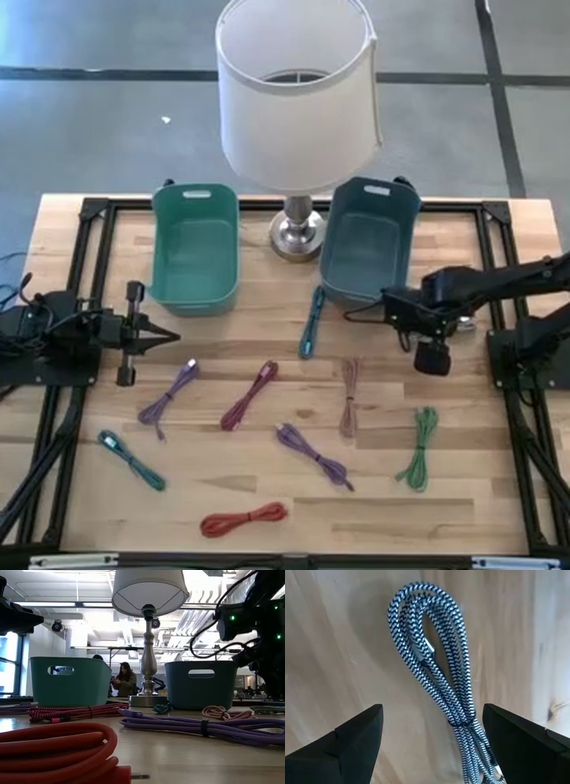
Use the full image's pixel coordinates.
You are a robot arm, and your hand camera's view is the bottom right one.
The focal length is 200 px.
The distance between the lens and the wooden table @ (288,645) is 4.3 in.
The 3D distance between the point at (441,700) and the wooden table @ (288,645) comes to 3.7 in.
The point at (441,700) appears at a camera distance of 4.9 in.
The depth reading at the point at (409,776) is 6.8 in.
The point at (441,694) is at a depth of 4.9 in.
